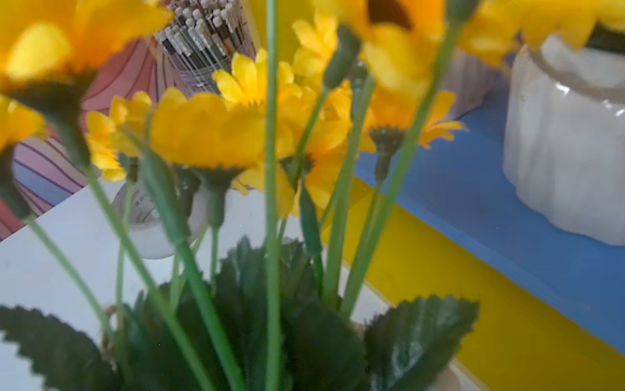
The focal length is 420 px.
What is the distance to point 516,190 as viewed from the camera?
21.7cm

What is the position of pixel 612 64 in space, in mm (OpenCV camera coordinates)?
(100, -41, 150)

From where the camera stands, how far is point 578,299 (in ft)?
0.62

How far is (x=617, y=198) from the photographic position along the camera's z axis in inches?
7.07

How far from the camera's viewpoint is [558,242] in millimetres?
209

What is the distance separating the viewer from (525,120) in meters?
0.19

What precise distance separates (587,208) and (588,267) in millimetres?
26

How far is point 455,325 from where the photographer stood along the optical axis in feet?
0.27

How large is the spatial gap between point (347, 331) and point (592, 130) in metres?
0.14

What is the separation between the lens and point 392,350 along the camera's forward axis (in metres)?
0.09

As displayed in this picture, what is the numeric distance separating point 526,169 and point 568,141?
0.03m

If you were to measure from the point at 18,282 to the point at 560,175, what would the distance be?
0.53 meters

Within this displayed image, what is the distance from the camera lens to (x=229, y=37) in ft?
1.27

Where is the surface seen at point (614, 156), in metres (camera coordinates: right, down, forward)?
(0.112, -0.014, 0.167)

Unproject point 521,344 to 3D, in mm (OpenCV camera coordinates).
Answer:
(147, 99, 314)

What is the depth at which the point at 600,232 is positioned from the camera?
0.20 m

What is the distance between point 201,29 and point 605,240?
1.064ft
